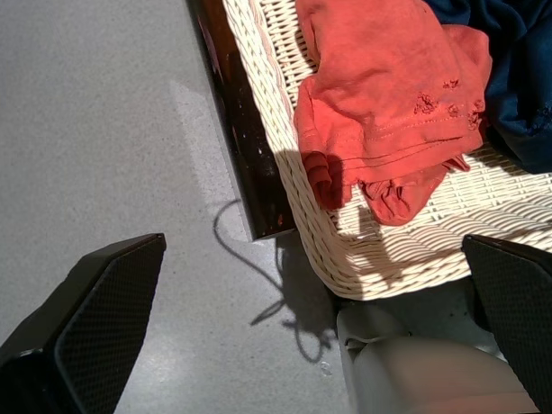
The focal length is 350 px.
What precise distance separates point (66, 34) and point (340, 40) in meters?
0.649

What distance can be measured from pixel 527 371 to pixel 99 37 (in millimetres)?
773

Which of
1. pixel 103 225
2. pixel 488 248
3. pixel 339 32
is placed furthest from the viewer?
pixel 103 225

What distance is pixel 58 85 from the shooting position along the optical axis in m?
0.650

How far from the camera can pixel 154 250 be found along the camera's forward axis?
0.333 feet

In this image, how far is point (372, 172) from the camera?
0.249 meters

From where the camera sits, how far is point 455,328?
1.918ft

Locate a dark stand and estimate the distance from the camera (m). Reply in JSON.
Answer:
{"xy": [245, 145], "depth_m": 0.282}

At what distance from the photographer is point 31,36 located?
65.8cm

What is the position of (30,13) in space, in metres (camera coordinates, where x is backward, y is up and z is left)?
(-0.660, 0.366, 0.465)

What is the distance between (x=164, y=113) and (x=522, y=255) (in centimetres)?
64.5

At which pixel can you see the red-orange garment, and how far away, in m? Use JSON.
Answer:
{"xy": [385, 92], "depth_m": 0.226}

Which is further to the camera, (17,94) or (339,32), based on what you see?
(17,94)

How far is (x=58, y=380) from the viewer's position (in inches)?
2.42

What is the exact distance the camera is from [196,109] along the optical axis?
643 mm

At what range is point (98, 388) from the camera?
7.2 centimetres

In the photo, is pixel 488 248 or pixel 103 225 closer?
pixel 488 248

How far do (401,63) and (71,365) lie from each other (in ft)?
0.748

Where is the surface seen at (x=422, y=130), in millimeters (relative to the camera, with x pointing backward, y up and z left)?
(-232, 50, -97)
